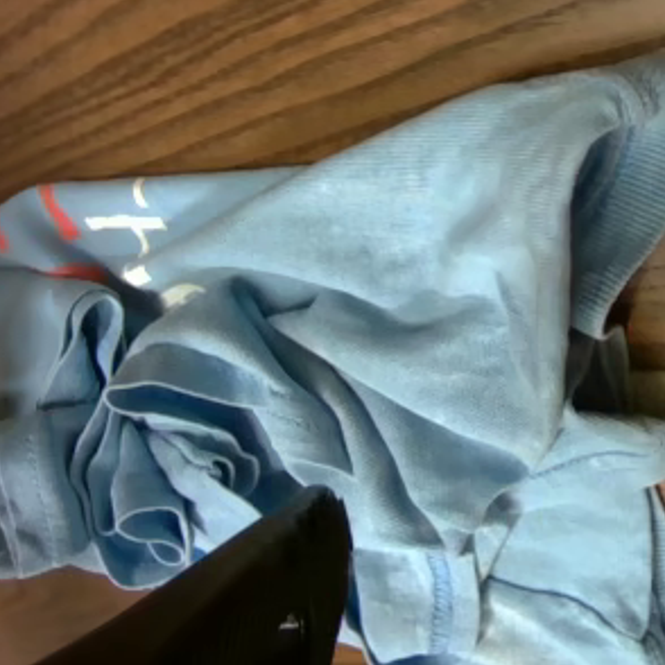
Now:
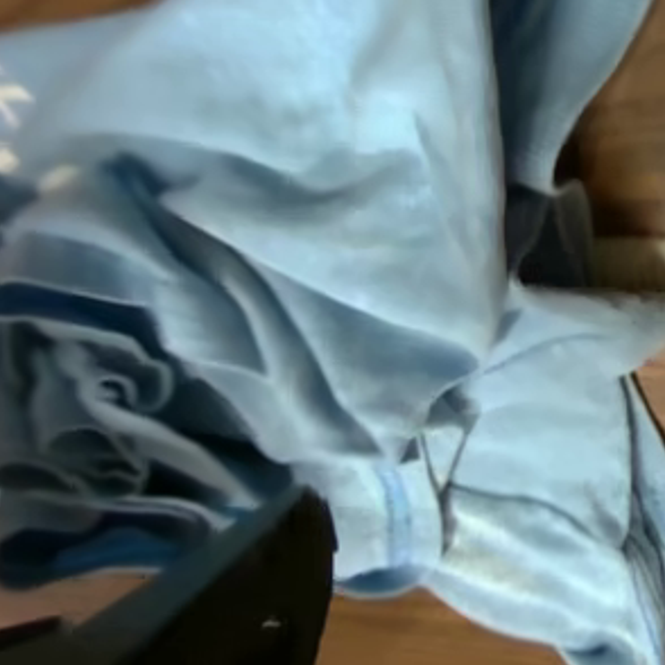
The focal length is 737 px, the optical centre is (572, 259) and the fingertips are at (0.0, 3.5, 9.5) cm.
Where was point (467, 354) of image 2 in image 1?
[521, 463]
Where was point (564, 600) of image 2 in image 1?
out of view
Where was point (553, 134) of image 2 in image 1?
[606, 293]
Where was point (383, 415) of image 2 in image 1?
[448, 512]
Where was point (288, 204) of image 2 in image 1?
[385, 334]
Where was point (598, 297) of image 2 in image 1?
[633, 422]
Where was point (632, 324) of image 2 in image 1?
[659, 445]
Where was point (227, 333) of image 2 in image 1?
[324, 437]
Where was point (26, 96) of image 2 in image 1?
[161, 226]
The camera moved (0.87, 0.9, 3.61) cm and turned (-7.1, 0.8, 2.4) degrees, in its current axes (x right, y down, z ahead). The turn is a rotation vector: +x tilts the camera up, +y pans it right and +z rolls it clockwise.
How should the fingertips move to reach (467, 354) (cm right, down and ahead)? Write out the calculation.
Same point in image 1: (521, 463)
Lens distortion: small
With the camera's turn undone = (521, 463) rotated by (7.1, -0.8, -2.4) degrees = (519, 370)
Disparity in x = 519 − 467 = 52 px
Pixels from centre = 519 − 572 = -53 px
Depth = (focal length × move right − pixels from centre × move ahead) / disparity = (737 × 0.87 − (-53) × 3.61) / 52 = (641.19 − (-191.33)) / 52 = 832.52 / 52 = 16.0 cm
Right of the camera = (x − centre x) × depth / focal length = (467 − 572) × 16.0 / 737 = -2.3 cm
Down from the camera = (y − centre y) × depth / focal length = (354 − 259) × 16.0 / 737 = 2.1 cm
Offset = (right, down, depth) − fingertips = (-2.3, 2.1, 16.0) − (0.0, 3.5, 9.5) = (-2.3, -1.4, 6.5) cm
Between the fingers? no
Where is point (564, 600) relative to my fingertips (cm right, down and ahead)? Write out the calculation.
Same point in image 1: out of view, so can't triangulate
Depth by eye ≈ 21.7 cm
Right of the camera = (x − centre x) × depth / focal length = (564 − 572) × 21.7 / 737 = -0.2 cm
Down from the camera = (y − centre y) × depth / focal length = (600 − 259) × 21.7 / 737 = 10.0 cm
Offset = (right, down, depth) − fingertips = (-0.2, 10.0, 21.7) − (0.0, 3.5, 9.5) = (-0.2, 6.5, 12.2) cm
Between the fingers? no
